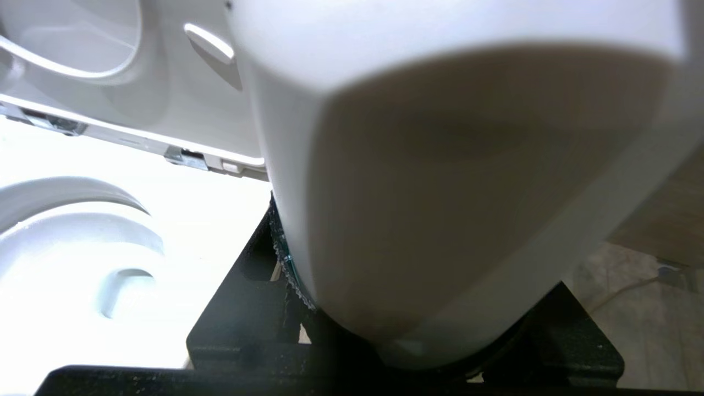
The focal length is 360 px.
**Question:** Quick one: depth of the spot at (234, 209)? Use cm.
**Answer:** 43 cm

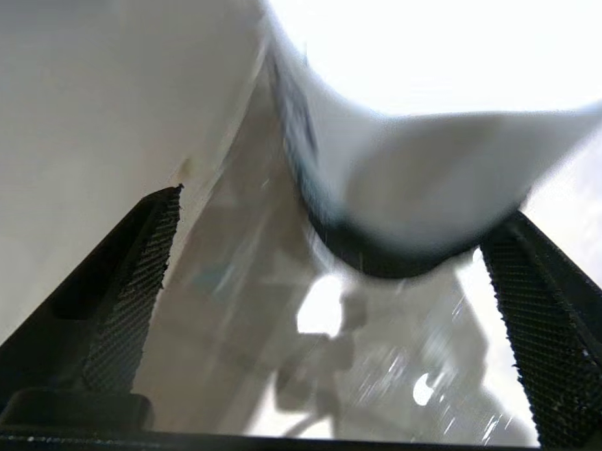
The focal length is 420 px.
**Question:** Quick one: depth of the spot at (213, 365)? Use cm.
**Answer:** 27 cm

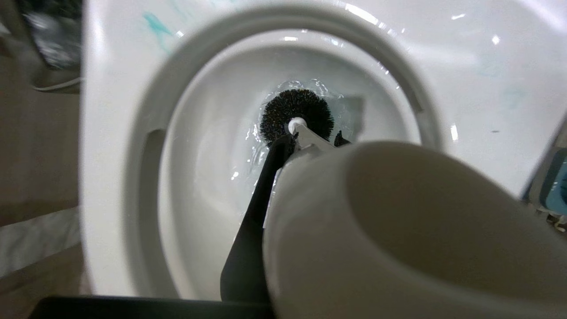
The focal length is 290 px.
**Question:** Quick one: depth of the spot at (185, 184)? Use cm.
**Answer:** 32 cm

